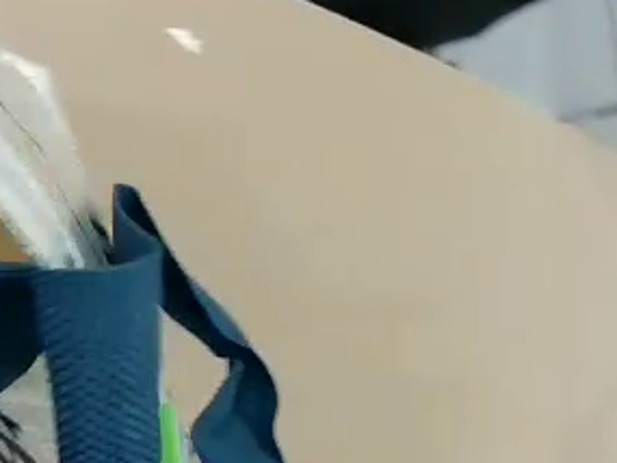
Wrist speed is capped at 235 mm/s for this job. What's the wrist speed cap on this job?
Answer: The wrist speed cap is 235 mm/s.
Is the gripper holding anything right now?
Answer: I can't tell, since no gripper fingers are clearly visible in the frame.
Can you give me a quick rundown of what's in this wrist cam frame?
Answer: A plain beige surface fills most of the view, with a dark blue textured band and a loose twisted strip of the same colour at the lower left. Clear, shiny material and a bit of bright green show near the band. The top right corner has a black area and something pale, both blurry.
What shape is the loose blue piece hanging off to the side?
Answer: It's a long, thin strip that twists and curves.
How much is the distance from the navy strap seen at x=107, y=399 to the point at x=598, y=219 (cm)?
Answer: about 83.0 centimeters
